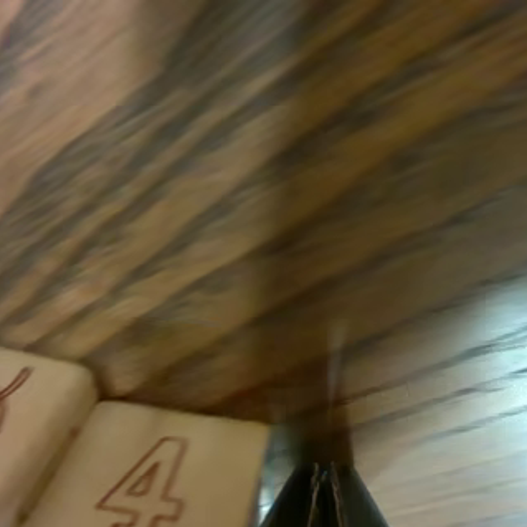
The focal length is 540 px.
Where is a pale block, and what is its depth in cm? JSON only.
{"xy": [137, 526], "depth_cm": 7.6}
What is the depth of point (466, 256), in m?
0.066
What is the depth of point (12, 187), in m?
0.069
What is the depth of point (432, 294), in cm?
7.0
